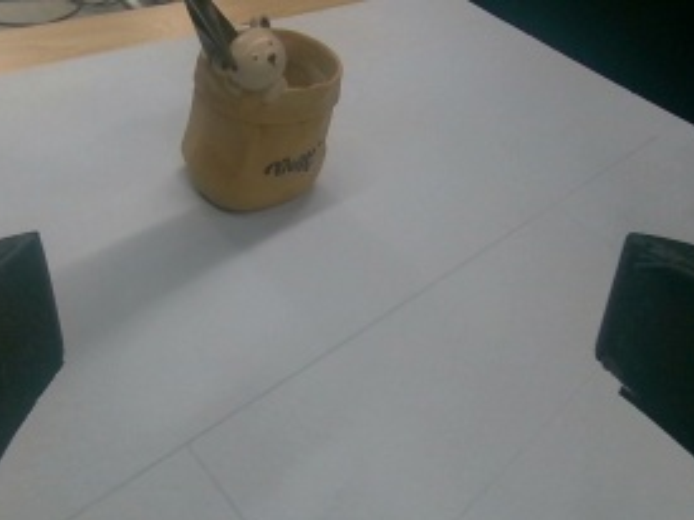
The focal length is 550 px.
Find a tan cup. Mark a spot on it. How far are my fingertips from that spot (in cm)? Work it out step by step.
Where the fingertips would meet: at (317, 279), depth: about 10.8 cm
Tan cup: at (253, 145), depth: about 28.5 cm
Forward = object depth - fingertip depth = 28.5 - 10.8 = 17.7 cm
Right of the fingertips: about -2.5 cm
Down from the fingertips: about -7.8 cm
Total distance = sqrt(forward^2 + right^2 + down^2) = sqrt(17.7^2 + (-2.5)^2 + (-7.8)^2) = 19.5 cm
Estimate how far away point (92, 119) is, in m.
0.356
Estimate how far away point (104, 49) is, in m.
0.455
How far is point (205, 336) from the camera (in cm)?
26.2
